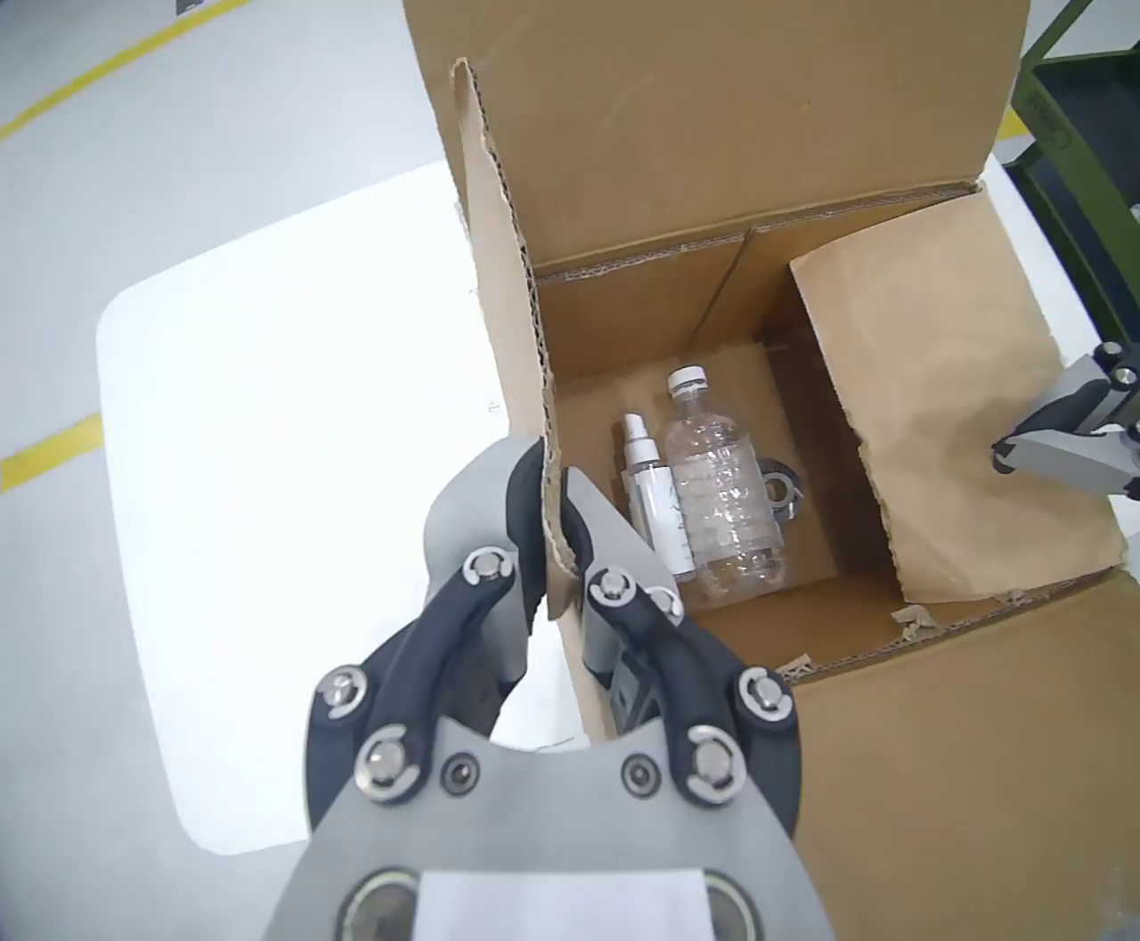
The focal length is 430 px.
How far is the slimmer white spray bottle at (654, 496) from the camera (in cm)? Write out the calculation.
Actual size ≈ 3.7 cm
Opposite edges: (629, 503), (675, 491)
Apparent size = √((675 − 629)² + (503 − 491)²) = 48 px
Depth = focal length × actual size / apparent size = 430 × 3.7 / 48 = 33.1 cm
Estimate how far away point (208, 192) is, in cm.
116.2
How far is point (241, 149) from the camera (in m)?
1.177
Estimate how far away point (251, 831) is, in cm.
35.6
